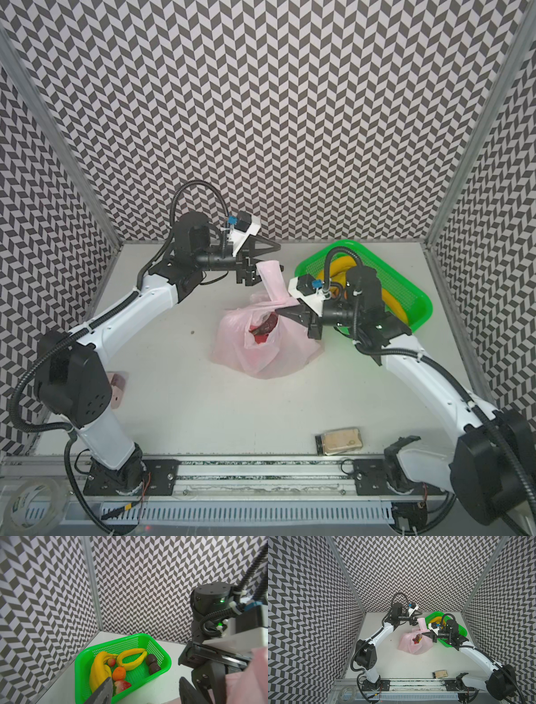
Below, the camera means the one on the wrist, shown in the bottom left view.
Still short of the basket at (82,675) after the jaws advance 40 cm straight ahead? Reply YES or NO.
NO
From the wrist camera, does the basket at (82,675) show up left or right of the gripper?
Left
